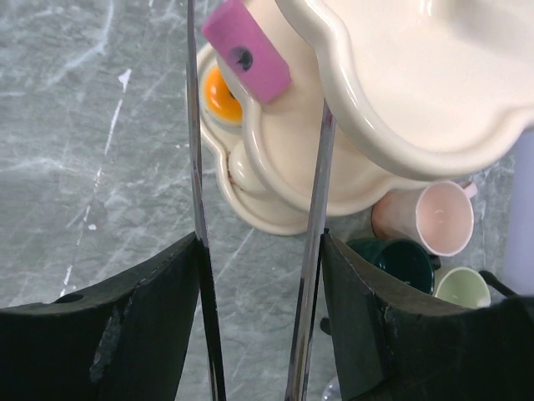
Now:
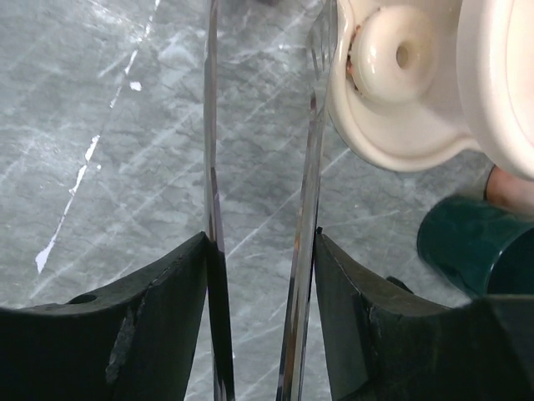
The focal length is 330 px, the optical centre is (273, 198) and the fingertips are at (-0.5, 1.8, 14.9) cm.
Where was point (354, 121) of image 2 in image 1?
[245, 208]
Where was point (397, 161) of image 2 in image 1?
[290, 228]
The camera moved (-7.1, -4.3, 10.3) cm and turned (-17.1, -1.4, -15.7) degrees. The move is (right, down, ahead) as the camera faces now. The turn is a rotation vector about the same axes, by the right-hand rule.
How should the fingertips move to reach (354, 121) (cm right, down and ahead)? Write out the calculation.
Same point in image 1: (245, 208)
Lens distortion: small
With the camera's turn undone = (245, 208) rotated by (17.1, 1.4, 15.7) degrees = (264, 101)
Shift in x = 264 − 354 = -90 px
Pixels from centre = 264 − 273 = -9 px
Depth = (focal length × move right − pixels from centre × move ahead) ÷ shift = (330 × (-7.1) − (-9) × 10.3) ÷ (-90) = (-2343 − (-92.7)) ÷ (-90) = -2250.3 ÷ (-90) = 25.0 cm
Right of the camera = (x − centre x) × depth ÷ focal length = (354 − 273) × 25.0 ÷ 330 = 6.1 cm
Down from the camera = (y − centre y) × depth ÷ focal length = (121 − 198) × 25.0 ÷ 330 = -5.8 cm
From the fingertips = (right, down, depth) − fingertips = (6.1, -5.8, 25.0) − (-0.5, 1.8, 14.9) = (6.6, -7.6, 10.1) cm
Between the fingers? no
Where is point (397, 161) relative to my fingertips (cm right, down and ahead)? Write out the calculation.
Same point in image 1: (290, 228)
Lens distortion: small
With the camera's turn undone = (290, 228) rotated by (17.1, 1.4, 15.7) degrees = (303, 134)
Shift in x = 303 − 397 = -94 px
Pixels from centre = 303 − 273 = 30 px
Depth = (focal length × move right − pixels from centre × move ahead) ÷ shift = (330 × (-7.1) − 30 × 10.3) ÷ (-94) = (-2343 − 309) ÷ (-94) = -2652 ÷ (-94) = 28.2 cm
Right of the camera = (x − centre x) × depth ÷ focal length = (397 − 273) × 28.2 ÷ 330 = 10.6 cm
Down from the camera = (y − centre y) × depth ÷ focal length = (161 − 198) × 28.2 ÷ 330 = -3.2 cm
From the fingertips = (right, down, depth) − fingertips = (10.6, -3.2, 28.2) − (-0.5, 1.8, 14.9) = (11.1, -5.0, 13.3) cm
Between the fingers? no
